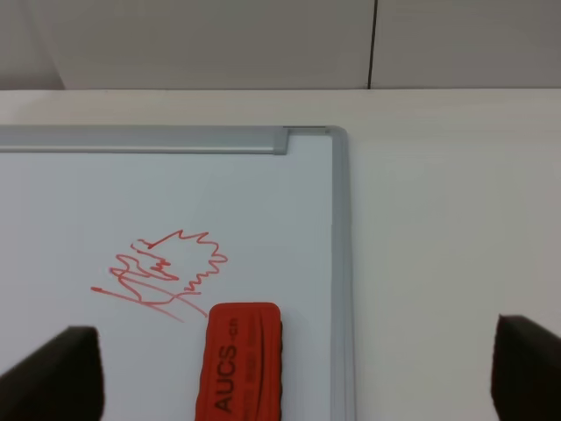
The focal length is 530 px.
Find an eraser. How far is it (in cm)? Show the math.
Position in the image: (238, 360)
Edges: (203, 361), (281, 361)
Span in the image = 281 - 203 = 78 px
True span ≈ 5.5 cm
Depth = focal length * true span / span in the image = 530 * 5.5 / 78 = 37.4 cm
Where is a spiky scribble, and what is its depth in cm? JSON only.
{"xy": [167, 267], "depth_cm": 46.5}
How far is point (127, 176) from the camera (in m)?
0.554
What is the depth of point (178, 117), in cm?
63.3
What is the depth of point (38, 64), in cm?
67.0
